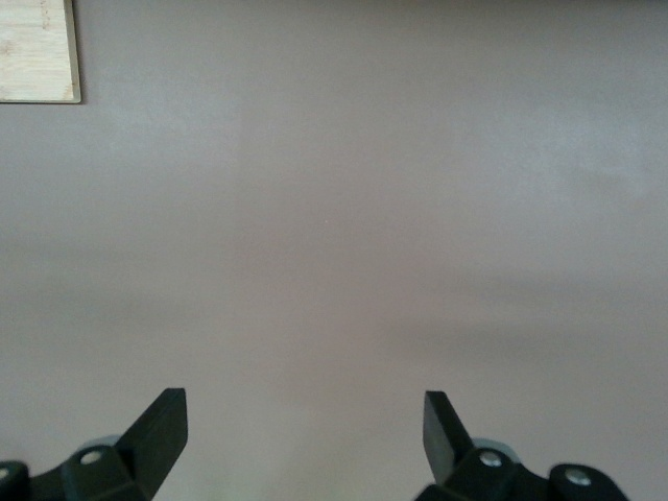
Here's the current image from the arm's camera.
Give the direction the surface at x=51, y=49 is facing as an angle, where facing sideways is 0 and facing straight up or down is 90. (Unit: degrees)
89°.
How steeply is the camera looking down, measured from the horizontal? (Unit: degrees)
79°.
